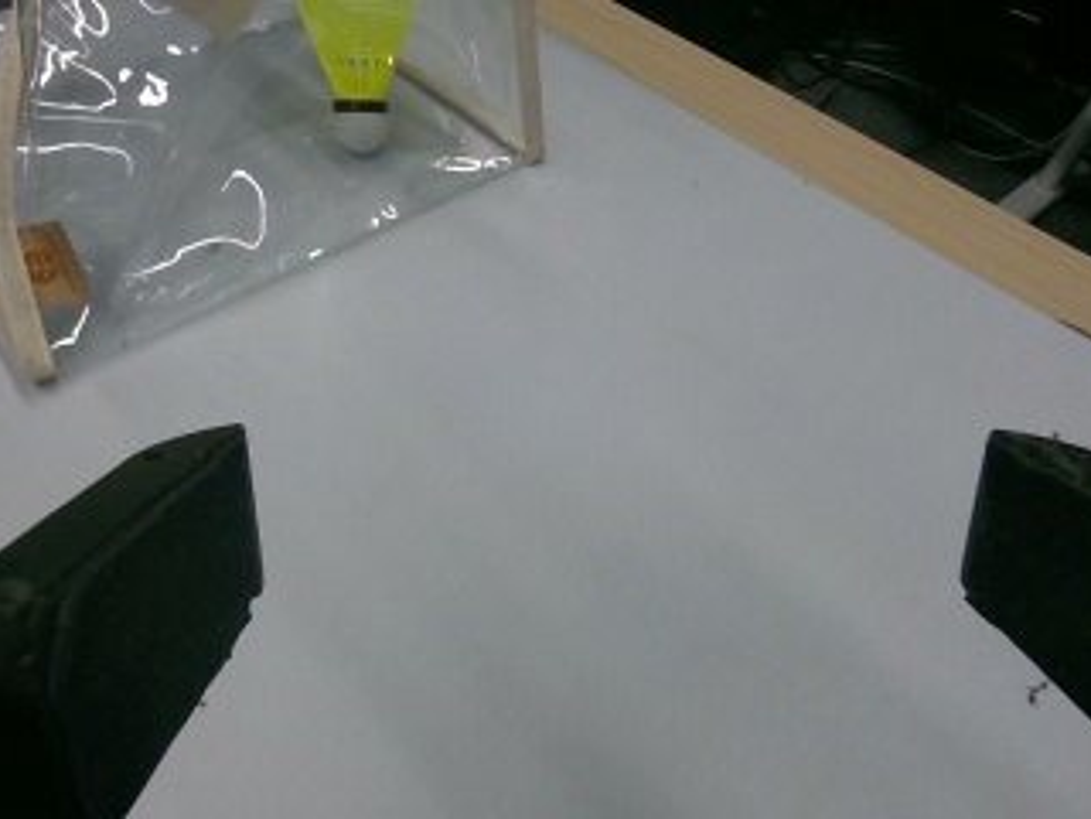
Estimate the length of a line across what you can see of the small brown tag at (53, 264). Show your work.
Real size ≈ 3.2 cm
Opposite edges: (40, 225), (68, 309)
Size in pixels = √((68 - 40)² + (309 - 225)²) = 89 px
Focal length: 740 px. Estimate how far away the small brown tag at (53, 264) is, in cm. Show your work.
Distance = focal length × real size / size in pixels = 740 × 3.2 / 89 = 26.6 cm
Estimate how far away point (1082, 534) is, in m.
0.07
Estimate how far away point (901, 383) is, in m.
0.30
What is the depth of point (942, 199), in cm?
41.0
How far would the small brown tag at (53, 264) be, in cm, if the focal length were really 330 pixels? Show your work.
Distance = focal length × real size / size in pixels = 330 × 3.2 / 89 = 11.9 cm
